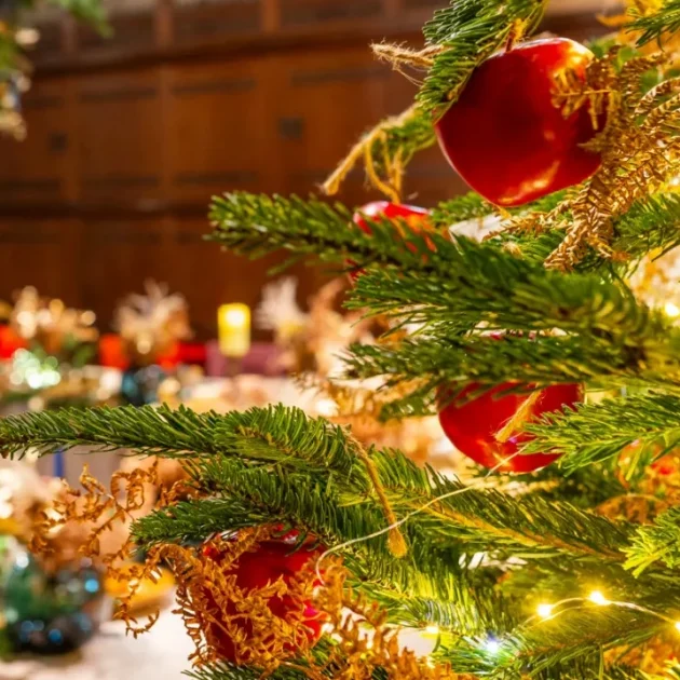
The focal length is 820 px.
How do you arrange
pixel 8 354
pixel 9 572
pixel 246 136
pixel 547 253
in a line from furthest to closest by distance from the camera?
pixel 246 136 > pixel 8 354 > pixel 9 572 > pixel 547 253

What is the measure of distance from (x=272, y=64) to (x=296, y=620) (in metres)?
5.19

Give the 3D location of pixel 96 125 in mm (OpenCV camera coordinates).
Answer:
(-1706, -1502, 5777)

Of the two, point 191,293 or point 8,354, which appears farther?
point 191,293

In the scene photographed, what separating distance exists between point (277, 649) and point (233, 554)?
0.05 meters

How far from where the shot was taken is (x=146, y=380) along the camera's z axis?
2.67 m

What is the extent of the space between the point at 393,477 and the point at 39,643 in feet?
2.62

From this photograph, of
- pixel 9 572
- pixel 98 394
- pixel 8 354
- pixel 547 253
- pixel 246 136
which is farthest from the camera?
pixel 246 136

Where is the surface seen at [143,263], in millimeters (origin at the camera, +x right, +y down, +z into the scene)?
(-1359, -525, 5688)

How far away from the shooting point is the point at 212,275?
5496mm

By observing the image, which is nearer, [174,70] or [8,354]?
[8,354]

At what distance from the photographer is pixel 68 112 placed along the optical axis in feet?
19.2

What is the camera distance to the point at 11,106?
3.38m

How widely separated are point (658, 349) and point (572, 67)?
143 mm

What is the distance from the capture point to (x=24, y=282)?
613 cm

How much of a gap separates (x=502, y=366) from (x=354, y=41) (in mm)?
5042

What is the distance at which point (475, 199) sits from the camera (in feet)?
1.74

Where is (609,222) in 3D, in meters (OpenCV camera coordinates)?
(0.11, -0.05, 0.35)

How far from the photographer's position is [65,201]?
5.91 m

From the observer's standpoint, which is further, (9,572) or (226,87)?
(226,87)

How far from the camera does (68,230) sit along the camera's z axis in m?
5.91

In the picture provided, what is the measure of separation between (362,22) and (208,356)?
92.6 inches

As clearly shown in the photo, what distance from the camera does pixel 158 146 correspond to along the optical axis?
18.4 ft
